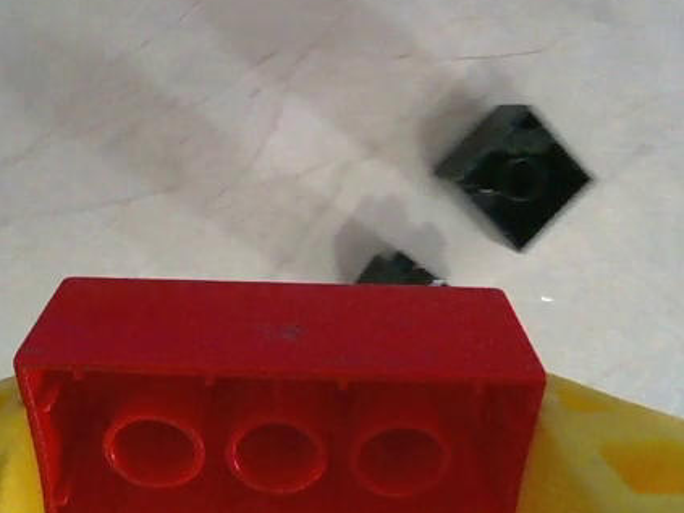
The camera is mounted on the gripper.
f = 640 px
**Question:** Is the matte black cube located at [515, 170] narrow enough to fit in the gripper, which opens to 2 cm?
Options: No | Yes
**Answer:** No

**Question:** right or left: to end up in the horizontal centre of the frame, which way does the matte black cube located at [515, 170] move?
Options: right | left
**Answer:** left

